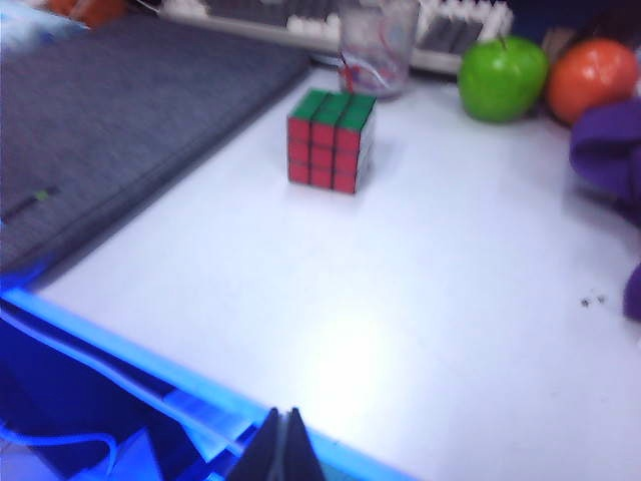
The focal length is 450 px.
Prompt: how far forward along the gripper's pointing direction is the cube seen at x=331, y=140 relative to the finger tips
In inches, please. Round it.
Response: 10 inches or so.

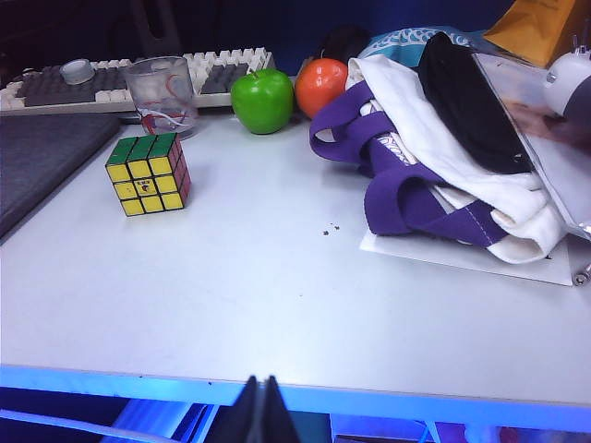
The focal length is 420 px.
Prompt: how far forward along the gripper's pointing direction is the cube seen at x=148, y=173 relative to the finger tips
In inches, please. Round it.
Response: 11 inches or so.

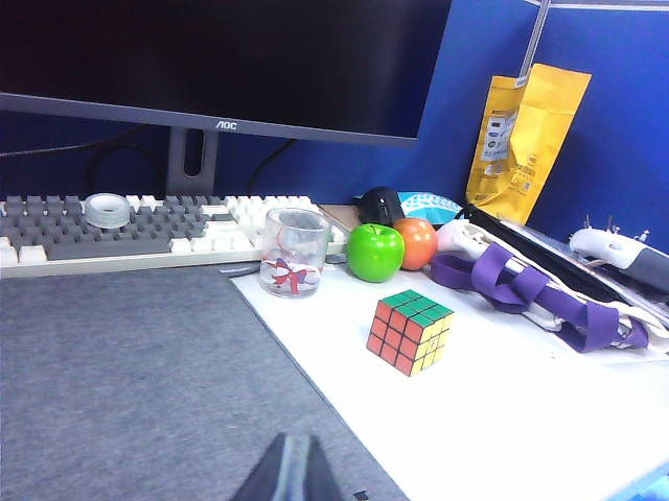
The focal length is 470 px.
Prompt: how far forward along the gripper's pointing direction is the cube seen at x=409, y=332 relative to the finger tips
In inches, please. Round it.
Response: 11 inches or so.

